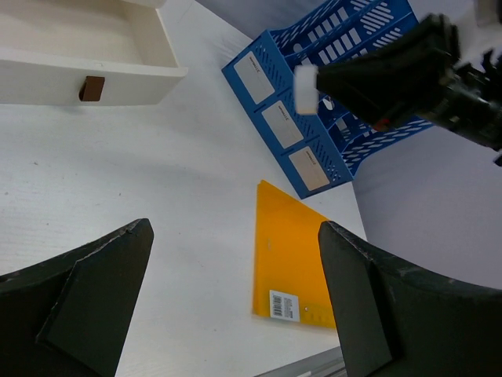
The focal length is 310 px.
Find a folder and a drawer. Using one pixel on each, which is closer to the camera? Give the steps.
Folder: at (290, 292), depth ~ 53.7 cm
Drawer: at (58, 43), depth ~ 39.1 cm
Compare the depths: 39.1 < 53.7
Closer to the camera: drawer
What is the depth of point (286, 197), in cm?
63.0
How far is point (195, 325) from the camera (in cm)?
39.8
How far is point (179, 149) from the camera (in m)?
0.476
